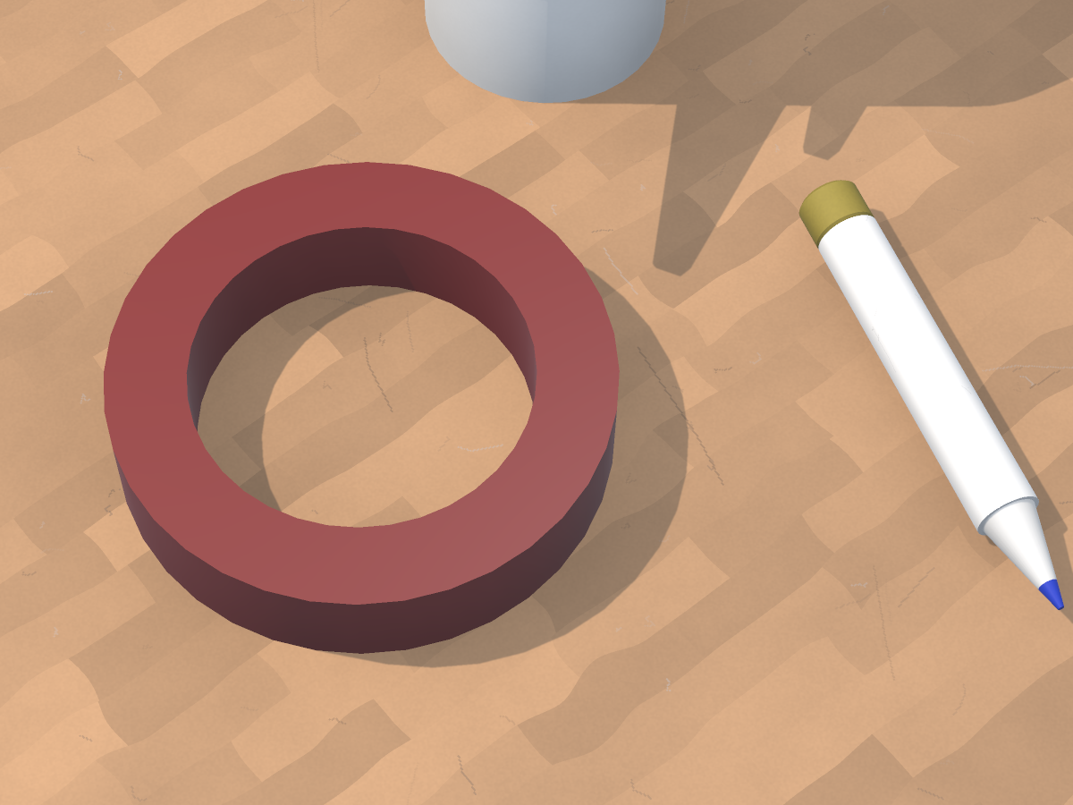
Give me the depth of the marker near column 930, row 379. Measure in millimeters. Format: JSON
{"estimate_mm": 570}
Give me the depth of the point at column 615, row 500. Measure in millimeters. Format: JSON
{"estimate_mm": 570}
Give me the depth of the point at column 579, row 294. Measure in millimeters. Format: JSON
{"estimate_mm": 569}
Give me the depth of the point at column 920, row 446. Measure in millimeters. Format: JSON
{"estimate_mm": 578}
Give me the depth of the point at column 414, row 529. Measure in millimeters. Format: JSON
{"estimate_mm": 539}
